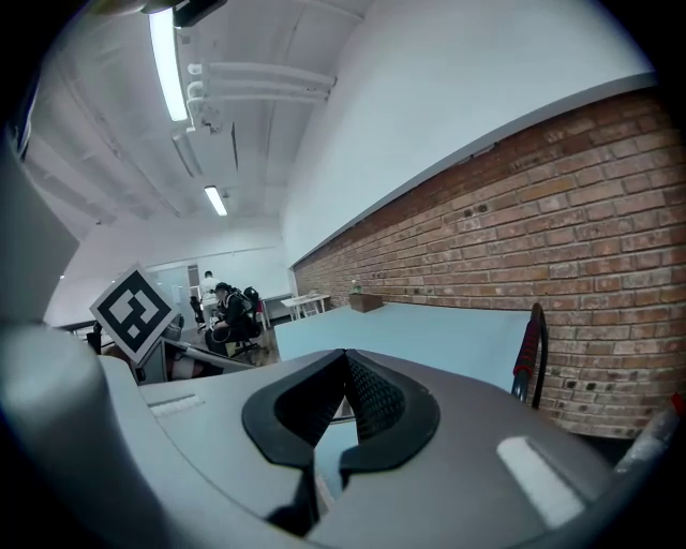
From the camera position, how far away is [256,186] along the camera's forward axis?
284.2 centimetres

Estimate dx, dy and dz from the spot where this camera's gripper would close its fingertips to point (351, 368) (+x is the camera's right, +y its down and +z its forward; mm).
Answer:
(11, 10, -11)

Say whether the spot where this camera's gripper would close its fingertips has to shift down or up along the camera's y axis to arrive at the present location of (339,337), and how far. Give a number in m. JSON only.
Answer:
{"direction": "down", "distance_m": 0.245}

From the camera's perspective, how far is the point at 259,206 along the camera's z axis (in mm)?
3708

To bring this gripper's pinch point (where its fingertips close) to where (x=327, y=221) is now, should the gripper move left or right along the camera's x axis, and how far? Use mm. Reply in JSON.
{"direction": "left", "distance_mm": 171}

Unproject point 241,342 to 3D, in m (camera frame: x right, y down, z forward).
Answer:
(-1.645, 1.125, 2.183)

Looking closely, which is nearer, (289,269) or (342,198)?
(342,198)

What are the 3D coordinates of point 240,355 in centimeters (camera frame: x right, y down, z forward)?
(-167.1, 133.7, 214.1)

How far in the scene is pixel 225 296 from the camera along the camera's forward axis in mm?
1879

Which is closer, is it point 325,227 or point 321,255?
point 325,227

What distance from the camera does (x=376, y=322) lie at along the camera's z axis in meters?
0.80

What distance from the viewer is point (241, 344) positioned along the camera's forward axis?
217.5 cm

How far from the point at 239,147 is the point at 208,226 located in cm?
284.6

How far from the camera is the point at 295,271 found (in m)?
4.15

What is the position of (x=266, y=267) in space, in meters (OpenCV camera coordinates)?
(-2.168, -0.115, 4.164)

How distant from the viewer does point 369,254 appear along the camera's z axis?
50.49 inches

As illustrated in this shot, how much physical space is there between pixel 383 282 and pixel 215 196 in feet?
10.80

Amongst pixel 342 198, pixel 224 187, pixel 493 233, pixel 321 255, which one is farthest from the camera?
pixel 224 187

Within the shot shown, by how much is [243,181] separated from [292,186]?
40.87 inches

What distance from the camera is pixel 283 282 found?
4342mm

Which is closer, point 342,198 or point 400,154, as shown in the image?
point 400,154

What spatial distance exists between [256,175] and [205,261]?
272.9cm

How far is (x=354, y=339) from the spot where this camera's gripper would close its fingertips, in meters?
0.59

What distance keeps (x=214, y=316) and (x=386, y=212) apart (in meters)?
2.50

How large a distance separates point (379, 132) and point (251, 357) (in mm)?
2969

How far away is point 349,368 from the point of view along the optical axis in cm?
9.6

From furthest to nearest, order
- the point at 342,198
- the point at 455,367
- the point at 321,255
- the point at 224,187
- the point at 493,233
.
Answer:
the point at 224,187
the point at 321,255
the point at 342,198
the point at 493,233
the point at 455,367
